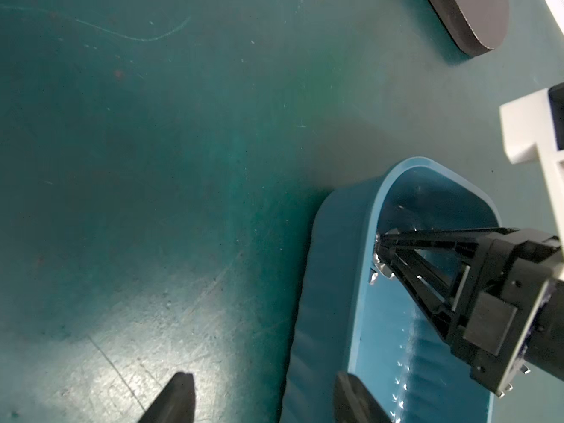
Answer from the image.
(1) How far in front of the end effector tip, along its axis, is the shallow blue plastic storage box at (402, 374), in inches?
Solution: Roughly 4.5 inches.
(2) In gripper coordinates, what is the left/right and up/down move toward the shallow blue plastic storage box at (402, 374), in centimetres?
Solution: 12.2 centimetres to the right, 13.8 centimetres down.
